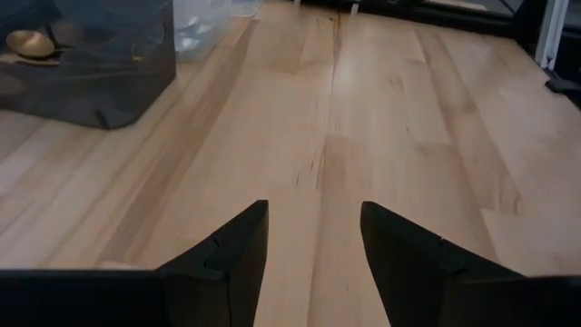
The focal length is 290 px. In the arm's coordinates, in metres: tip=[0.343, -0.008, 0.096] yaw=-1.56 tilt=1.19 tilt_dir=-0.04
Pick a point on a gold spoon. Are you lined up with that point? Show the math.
Gold spoon: at (29, 41)
Spot straight below the gripper: (289, 320)
Error right in the image ≈ -0.291 m
Error up in the image ≈ 0.257 m
Image right, in the arm's axes = (cos(yaw), sin(yaw)) = (cos(-1.56), sin(-1.56)) = (0.011, -1.000)
Image up, in the arm's axes = (-sin(yaw), cos(yaw)) = (1.000, 0.011)
Move = error right * image right + error up * image up = -0.291 * (0.011, -1.000) + 0.257 * (1.000, 0.011) = (0.254, 0.294) m
Target = tip + move = (0.343, -0.008) + (0.254, 0.294) = (0.597, 0.286) m
Distance to move = sqrt(0.254^2 + 0.294^2) = 0.389 m
Lined up (within 0.02 m)? 0.389 >= 0.02, so no
